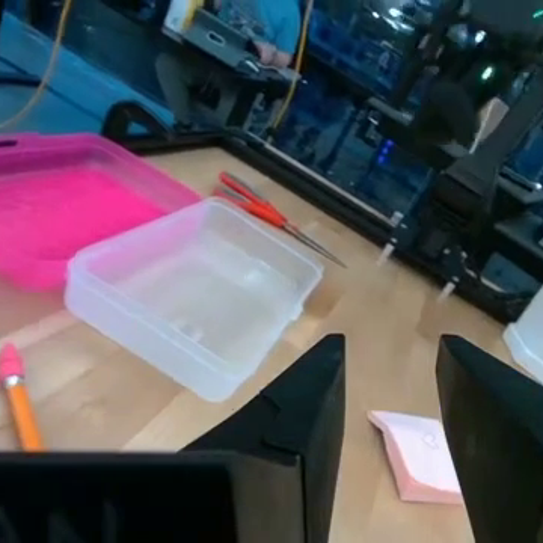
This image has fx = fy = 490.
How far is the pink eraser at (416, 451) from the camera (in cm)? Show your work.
Real size ≈ 7.2 cm
Endpoints: (402, 414), (437, 502)
Size in pixels = sqrt((437 - 402)^2 + (502 - 414)^2) = 95 px
Depth = focal length * real size / size in pixels = 490 * 7.2 / 95 = 37.1 cm
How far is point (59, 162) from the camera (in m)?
0.46
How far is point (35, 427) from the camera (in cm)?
24.5
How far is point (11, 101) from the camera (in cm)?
290.5
